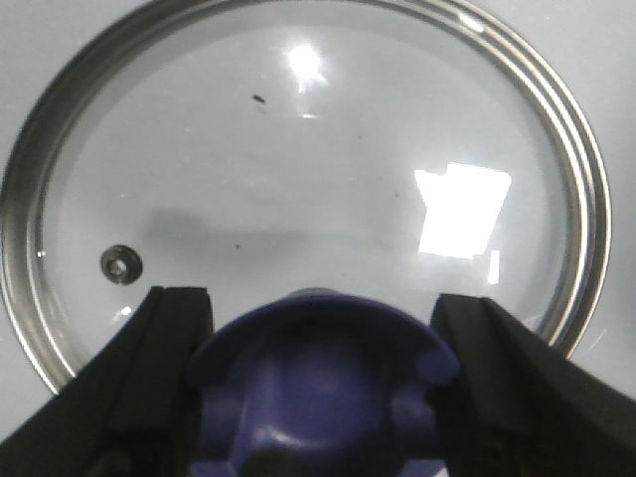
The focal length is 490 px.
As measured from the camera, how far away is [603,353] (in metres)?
0.174

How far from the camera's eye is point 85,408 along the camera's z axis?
7.2 centimetres

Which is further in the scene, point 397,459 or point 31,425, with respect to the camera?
point 397,459

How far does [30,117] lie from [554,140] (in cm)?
14.2

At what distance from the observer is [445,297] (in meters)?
0.107

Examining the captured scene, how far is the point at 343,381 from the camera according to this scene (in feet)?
0.324

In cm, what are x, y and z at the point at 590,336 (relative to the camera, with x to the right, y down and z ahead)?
(9.4, 4.2, 17.0)

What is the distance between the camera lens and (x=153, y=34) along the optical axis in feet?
0.403

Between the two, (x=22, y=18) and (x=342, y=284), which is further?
(x=342, y=284)

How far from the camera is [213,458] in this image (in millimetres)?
90

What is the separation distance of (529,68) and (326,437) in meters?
0.106

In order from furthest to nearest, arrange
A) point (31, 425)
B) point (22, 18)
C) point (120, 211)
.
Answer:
point (120, 211) → point (22, 18) → point (31, 425)

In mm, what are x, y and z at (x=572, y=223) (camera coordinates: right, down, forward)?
(78, 2, 151)

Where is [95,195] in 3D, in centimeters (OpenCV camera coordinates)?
(-6.3, -0.6, 13.9)

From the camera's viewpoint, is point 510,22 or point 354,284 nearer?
point 510,22

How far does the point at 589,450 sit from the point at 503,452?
13mm

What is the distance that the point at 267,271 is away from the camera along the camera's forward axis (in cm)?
15.3

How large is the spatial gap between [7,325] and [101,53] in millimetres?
91

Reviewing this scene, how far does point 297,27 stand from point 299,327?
0.246 ft

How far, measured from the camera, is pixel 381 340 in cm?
9.6

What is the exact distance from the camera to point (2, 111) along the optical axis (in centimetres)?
12.7

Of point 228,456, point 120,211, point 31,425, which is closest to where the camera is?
point 31,425

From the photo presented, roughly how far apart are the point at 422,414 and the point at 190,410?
4.3 cm
